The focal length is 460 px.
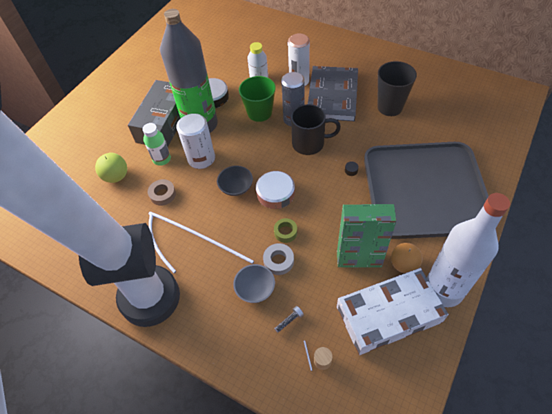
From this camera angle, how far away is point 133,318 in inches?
33.81

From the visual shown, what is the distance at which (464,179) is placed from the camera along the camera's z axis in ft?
3.397

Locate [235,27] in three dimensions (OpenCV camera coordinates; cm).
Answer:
(-12.2, -54.2, 139.0)

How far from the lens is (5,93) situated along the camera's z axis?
1.928 meters

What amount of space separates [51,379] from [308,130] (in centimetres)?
115.4

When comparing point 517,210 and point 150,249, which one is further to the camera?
point 517,210

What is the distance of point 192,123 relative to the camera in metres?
1.009

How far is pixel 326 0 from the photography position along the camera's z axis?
1317mm

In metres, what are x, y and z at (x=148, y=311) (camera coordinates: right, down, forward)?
(-0.240, 0.196, 0.865)

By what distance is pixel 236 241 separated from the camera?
97.8 centimetres

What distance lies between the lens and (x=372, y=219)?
2.578 ft

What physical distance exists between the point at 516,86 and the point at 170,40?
2.866 feet

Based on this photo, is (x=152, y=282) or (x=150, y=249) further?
(x=152, y=282)

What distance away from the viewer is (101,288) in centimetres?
93.4

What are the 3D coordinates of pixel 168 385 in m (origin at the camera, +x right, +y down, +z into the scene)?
(-0.335, 0.557, 1.441)

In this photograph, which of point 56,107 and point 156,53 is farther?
point 156,53

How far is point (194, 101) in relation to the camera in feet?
3.468

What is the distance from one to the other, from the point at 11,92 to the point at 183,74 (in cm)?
128.0

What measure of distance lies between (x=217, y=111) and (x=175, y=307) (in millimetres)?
537

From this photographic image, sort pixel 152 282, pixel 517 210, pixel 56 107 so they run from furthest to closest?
pixel 517 210, pixel 56 107, pixel 152 282

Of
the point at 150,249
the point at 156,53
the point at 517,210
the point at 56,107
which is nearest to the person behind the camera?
the point at 150,249

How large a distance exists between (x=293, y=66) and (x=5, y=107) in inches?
60.15

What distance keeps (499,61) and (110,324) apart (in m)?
1.131
